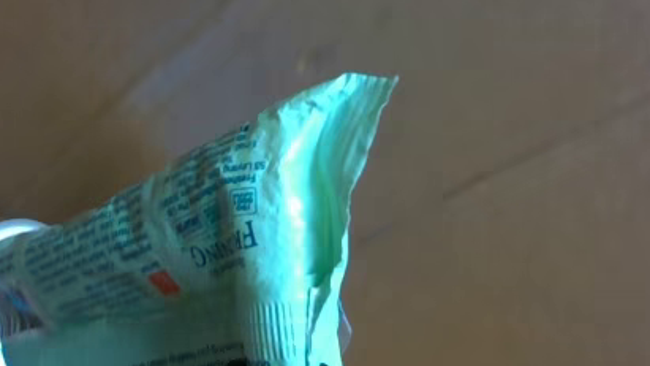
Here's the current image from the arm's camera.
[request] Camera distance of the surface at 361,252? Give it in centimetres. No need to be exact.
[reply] Approx. 29cm.
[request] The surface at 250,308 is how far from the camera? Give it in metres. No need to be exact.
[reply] Approx. 0.08m.
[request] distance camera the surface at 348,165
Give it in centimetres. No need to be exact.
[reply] Approx. 9cm.
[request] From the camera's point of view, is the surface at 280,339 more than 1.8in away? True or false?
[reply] True.
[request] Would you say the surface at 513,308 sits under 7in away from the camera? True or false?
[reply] False.
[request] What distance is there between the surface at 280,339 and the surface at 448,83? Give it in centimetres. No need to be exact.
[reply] Approx. 18cm.
